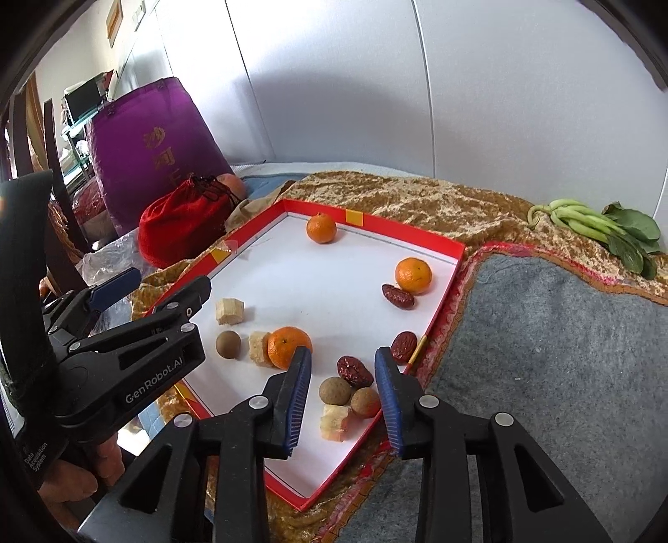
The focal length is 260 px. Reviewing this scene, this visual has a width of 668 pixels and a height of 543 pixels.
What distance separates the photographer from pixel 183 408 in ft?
0.567

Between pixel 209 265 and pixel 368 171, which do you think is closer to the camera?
pixel 209 265

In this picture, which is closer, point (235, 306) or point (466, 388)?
point (466, 388)

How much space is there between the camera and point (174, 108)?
320 mm

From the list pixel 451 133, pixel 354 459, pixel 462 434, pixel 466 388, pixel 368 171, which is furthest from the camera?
pixel 368 171

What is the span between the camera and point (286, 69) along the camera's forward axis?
0.353m

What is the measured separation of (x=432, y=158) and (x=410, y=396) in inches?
15.22

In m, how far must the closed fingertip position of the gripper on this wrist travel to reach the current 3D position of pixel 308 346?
0.069

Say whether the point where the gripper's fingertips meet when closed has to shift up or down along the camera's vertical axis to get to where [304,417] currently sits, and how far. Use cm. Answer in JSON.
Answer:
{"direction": "down", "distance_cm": 6.0}

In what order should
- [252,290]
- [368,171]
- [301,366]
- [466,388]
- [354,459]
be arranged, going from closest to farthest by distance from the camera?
1. [301,366]
2. [354,459]
3. [466,388]
4. [252,290]
5. [368,171]

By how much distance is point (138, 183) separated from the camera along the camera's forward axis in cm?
33.8

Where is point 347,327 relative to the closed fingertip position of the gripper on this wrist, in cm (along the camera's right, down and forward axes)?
(0.5, -0.2, 9.2)

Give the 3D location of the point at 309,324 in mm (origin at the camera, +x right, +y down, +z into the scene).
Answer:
(-29, 34, 229)

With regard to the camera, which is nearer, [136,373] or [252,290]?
[136,373]

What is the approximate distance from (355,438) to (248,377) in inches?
4.07

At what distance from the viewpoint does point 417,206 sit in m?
0.313

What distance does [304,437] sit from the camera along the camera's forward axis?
0.534 feet

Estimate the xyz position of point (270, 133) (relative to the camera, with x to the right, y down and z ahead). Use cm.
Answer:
(-16.5, -35.8, 50.7)

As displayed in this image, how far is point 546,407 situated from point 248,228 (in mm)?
385

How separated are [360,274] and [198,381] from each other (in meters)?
0.193

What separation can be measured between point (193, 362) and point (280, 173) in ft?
1.573

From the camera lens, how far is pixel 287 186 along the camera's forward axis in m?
0.394

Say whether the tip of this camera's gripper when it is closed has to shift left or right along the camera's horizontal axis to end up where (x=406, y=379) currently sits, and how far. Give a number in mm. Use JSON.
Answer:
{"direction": "right", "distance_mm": 24}

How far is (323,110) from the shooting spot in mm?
396

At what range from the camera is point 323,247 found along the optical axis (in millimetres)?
302

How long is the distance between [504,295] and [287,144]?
1.716ft

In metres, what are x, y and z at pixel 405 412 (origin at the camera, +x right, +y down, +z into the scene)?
(0.020, 0.040, 0.074)
